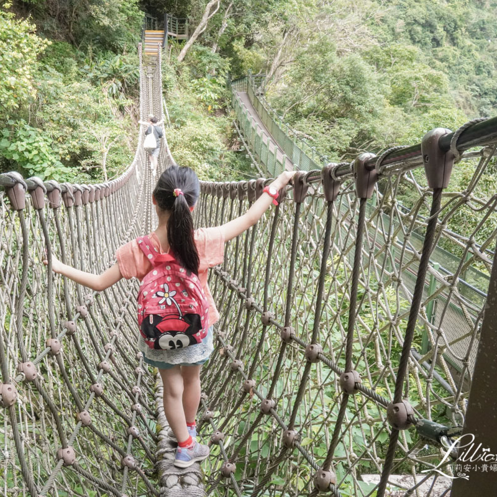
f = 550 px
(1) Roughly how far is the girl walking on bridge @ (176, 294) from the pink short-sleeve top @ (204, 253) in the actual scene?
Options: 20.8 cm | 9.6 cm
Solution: 20.8 cm
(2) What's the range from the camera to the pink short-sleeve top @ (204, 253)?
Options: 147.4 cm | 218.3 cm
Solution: 218.3 cm
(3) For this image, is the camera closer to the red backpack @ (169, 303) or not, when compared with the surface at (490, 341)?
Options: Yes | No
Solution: No
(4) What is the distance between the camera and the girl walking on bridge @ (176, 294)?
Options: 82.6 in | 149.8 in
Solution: 82.6 in
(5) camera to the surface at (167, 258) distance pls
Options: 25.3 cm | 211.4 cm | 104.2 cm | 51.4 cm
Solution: 211.4 cm
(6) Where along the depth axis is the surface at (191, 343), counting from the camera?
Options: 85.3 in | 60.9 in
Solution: 85.3 in
